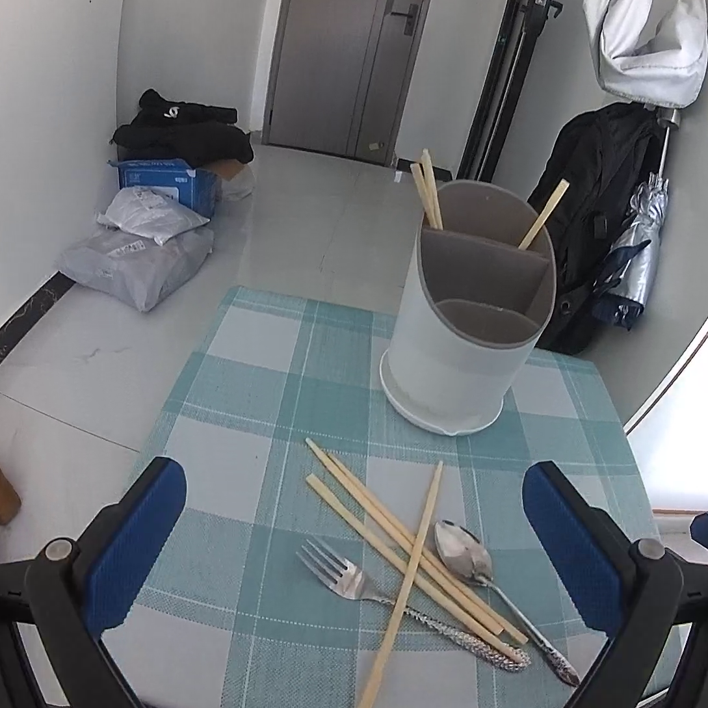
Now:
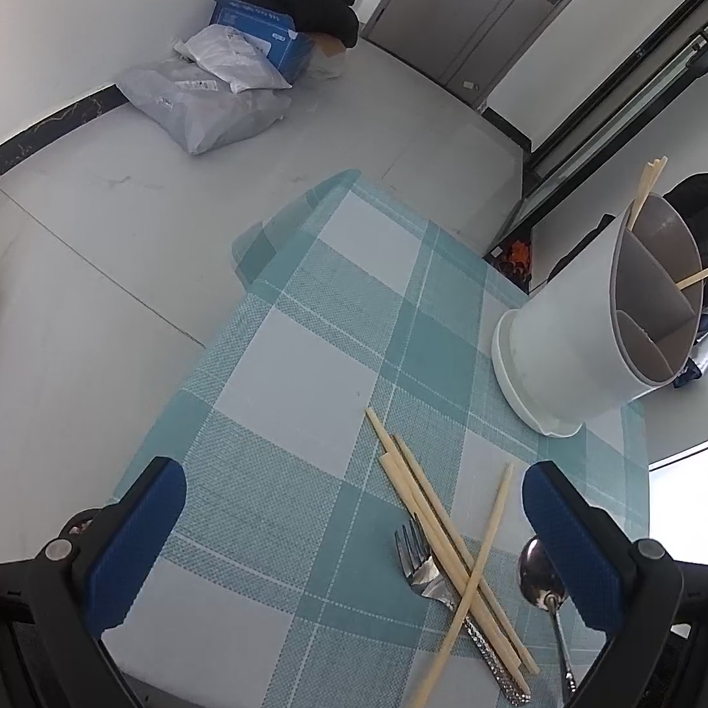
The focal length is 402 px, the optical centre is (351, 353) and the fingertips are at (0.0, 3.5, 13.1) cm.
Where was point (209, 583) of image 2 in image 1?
[162, 614]
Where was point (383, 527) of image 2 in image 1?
[298, 552]
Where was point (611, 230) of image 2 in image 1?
[414, 236]
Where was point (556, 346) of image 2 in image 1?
[414, 357]
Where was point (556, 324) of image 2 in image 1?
[406, 339]
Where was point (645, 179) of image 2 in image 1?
[421, 180]
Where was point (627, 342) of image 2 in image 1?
[465, 324]
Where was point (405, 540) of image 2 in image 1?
[320, 559]
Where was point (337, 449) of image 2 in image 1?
[245, 502]
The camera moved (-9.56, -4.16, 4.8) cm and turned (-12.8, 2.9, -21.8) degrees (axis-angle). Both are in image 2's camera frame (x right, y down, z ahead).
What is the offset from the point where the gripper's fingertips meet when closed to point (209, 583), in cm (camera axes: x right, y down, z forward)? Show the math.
In image 1: (162, 614)
Lens distortion: too large to triangulate
Depth ~ 14.3 cm
Right of the camera ~ -6.0 cm
Down from the camera ~ 9.8 cm
Offset = (right, down, depth) - fingertips = (-6.0, 9.8, 14.3) - (0.0, 3.5, 13.1) = (-6.0, 6.3, 1.2) cm
Between the fingers? no
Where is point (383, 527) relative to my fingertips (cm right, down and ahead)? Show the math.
In image 1: (298, 552)
Lens distortion: too large to triangulate
Depth ~ 19.4 cm
Right of the camera ~ 1.7 cm
Down from the camera ~ 9.0 cm
Offset = (right, down, depth) - fingertips = (1.7, 9.0, 19.4) - (0.0, 3.5, 13.1) = (1.7, 5.5, 6.3) cm
Between the fingers? no
